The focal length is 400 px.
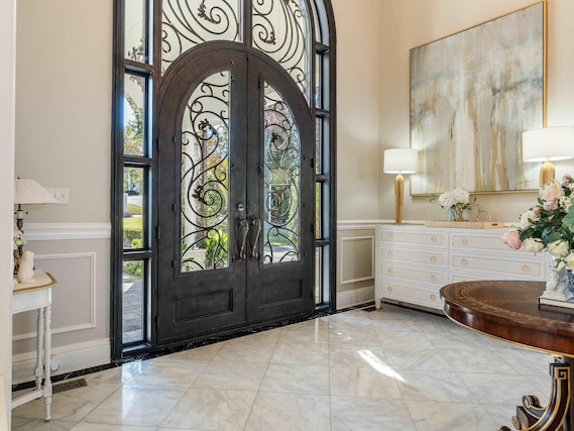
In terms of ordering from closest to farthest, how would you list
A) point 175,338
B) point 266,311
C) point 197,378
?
point 197,378 < point 175,338 < point 266,311

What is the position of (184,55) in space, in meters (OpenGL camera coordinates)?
(-0.82, 1.28, -3.19)

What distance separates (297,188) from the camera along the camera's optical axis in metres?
3.96

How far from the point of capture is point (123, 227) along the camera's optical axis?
9.62 ft

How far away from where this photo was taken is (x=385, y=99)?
4636 mm

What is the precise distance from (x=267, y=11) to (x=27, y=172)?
255 centimetres

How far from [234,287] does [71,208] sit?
145 centimetres

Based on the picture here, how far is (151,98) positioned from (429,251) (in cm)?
275

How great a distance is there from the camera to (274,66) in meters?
3.79

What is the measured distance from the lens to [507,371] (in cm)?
264

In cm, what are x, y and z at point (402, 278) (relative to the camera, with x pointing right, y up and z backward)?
(115, -63, -395)

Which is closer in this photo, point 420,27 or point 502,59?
point 502,59

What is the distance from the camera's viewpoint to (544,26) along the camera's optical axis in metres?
3.34

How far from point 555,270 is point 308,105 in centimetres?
297

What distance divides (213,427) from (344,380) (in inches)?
36.0

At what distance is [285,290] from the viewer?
3.88 metres

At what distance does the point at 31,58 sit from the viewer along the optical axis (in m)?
2.55

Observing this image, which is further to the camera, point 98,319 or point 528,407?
point 98,319

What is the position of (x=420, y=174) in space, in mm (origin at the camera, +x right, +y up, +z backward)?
(1441, 447, -4262)

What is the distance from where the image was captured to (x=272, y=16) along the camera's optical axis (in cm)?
384

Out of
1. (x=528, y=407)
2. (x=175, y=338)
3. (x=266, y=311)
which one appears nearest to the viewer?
(x=528, y=407)

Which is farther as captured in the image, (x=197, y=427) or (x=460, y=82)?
(x=460, y=82)

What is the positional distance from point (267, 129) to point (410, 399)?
2.52 m
